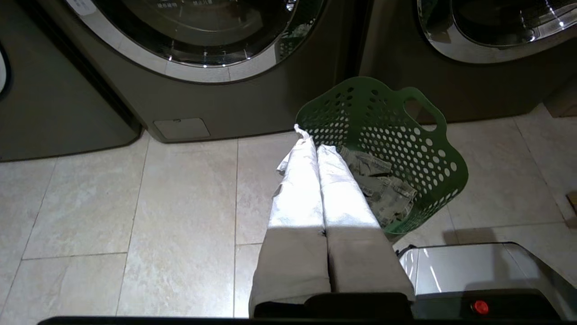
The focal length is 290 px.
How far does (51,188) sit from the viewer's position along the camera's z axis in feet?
3.294

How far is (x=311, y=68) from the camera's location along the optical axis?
2.664ft

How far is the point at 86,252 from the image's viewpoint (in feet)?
2.930

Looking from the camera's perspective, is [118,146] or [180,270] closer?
[180,270]

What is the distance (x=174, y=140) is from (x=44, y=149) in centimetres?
45.3

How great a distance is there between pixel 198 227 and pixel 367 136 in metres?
0.601

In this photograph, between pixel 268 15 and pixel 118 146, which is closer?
pixel 268 15

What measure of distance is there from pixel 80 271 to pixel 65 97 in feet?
1.689

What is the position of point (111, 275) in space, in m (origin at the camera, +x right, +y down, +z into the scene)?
(-0.522, 0.332, 0.856)

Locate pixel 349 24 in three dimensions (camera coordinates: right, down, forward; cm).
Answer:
(15.4, -34.4, 71.4)

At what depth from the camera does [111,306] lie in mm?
817

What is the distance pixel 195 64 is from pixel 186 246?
53.0cm

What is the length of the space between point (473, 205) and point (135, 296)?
1048 millimetres

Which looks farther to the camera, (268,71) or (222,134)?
(222,134)

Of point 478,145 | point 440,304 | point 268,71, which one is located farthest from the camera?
point 478,145

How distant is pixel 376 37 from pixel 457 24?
0.183m

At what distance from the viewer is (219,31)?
26.70 inches

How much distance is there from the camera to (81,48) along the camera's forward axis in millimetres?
682

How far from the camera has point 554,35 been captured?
2.285ft

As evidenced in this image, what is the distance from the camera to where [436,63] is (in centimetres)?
77.6

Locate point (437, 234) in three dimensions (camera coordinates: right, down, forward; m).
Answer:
(0.450, 0.212, 0.858)

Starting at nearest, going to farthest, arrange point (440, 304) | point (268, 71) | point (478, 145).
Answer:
point (440, 304), point (268, 71), point (478, 145)

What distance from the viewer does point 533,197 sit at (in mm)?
889
